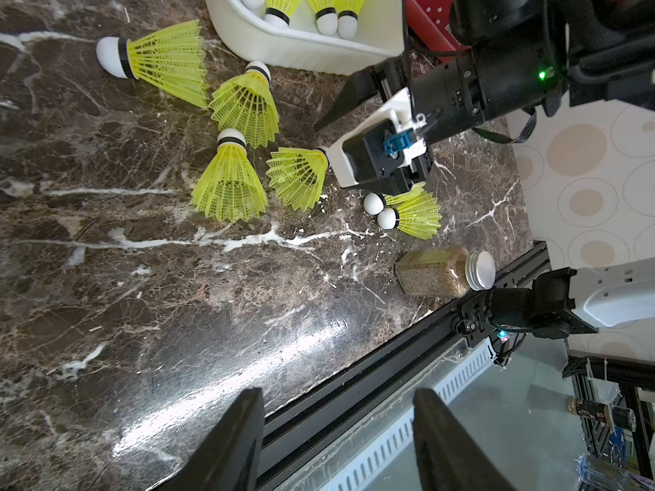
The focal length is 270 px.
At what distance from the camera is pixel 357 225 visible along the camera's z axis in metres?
0.36

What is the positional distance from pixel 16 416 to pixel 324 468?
25.8 centimetres

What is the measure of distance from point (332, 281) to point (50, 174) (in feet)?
0.85

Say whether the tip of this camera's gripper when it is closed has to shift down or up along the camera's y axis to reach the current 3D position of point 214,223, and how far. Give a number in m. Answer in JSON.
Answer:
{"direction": "up", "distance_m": 0.070}

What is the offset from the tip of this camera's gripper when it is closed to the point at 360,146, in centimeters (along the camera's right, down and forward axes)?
(2.0, -11.6, 9.8)

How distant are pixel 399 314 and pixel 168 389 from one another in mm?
278

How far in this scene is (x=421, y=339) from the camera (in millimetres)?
399

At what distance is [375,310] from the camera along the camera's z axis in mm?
361

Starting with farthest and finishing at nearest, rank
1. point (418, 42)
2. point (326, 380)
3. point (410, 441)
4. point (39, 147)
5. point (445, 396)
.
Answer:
point (418, 42)
point (445, 396)
point (410, 441)
point (326, 380)
point (39, 147)

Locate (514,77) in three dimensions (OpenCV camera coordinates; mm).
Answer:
(136, -114, 194)

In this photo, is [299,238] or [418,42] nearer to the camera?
[299,238]

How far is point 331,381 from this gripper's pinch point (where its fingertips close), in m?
0.24

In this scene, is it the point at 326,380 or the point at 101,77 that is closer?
the point at 101,77

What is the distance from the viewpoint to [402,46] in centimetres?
34.7

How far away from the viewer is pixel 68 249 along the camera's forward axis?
0.693ft

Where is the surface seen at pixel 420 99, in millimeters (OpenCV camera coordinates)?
(78, -115, 227)

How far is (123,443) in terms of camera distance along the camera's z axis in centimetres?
21.6

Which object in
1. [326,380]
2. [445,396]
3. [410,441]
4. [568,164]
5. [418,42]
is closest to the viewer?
[326,380]

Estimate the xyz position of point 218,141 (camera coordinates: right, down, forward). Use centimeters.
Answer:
(-10.0, -9.0, 25.8)

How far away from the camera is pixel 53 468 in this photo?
0.20 meters

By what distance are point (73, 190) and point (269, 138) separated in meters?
0.16

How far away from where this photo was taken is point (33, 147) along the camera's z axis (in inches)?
8.15

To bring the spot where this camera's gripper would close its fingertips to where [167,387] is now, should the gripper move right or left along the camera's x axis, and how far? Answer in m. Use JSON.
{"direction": "left", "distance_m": 0.137}

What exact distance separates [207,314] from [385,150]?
0.20 meters

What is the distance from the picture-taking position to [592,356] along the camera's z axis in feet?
2.09

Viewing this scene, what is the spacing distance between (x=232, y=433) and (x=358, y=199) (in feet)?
1.04

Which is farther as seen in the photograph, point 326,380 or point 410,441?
point 410,441
